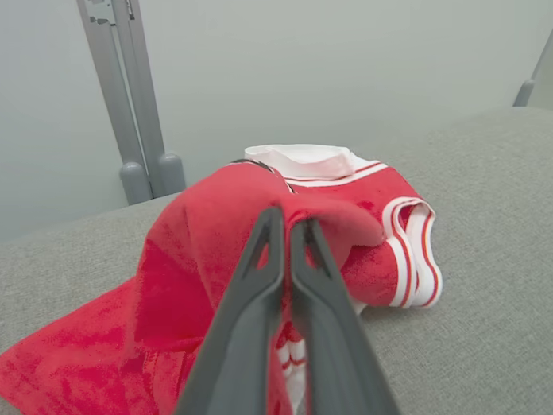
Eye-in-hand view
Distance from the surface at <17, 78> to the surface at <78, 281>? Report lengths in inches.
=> 14.2 in
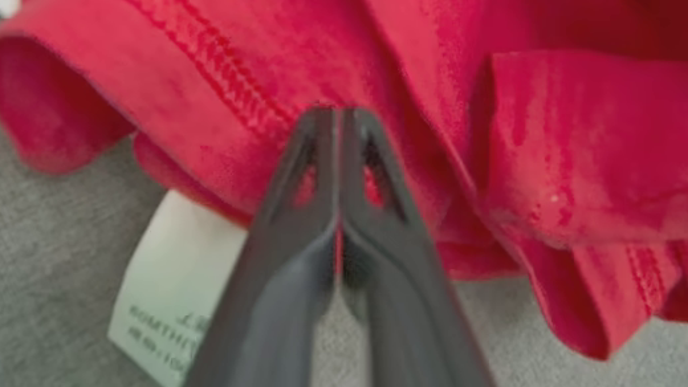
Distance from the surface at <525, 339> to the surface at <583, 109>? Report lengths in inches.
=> 3.4 in
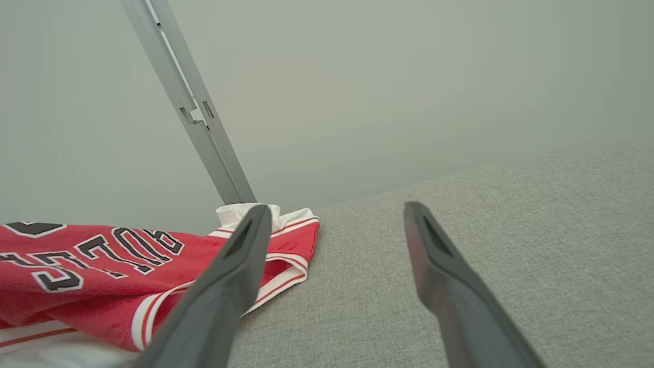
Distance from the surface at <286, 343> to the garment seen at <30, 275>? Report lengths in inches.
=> 7.2 in
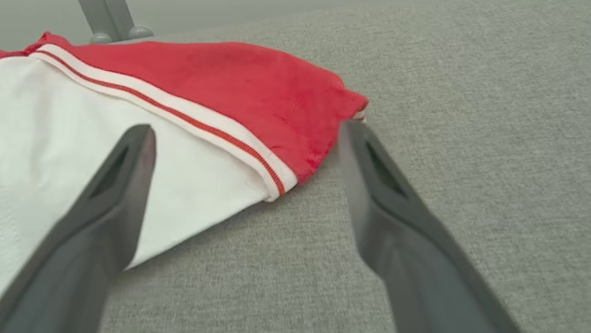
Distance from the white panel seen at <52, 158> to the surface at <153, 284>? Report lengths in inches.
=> 2.8 in
